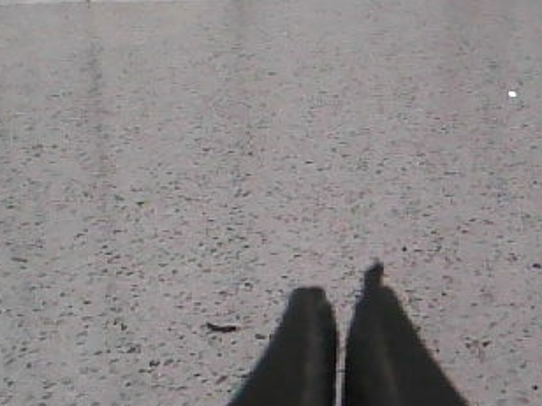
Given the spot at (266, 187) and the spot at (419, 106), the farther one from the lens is the spot at (419, 106).
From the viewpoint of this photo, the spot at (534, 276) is 0.288 meters away.
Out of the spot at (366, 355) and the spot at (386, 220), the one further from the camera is the spot at (386, 220).
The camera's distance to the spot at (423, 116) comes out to 0.410 meters.
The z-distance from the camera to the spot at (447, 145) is 0.382 meters.
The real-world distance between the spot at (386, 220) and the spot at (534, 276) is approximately 0.062 meters.
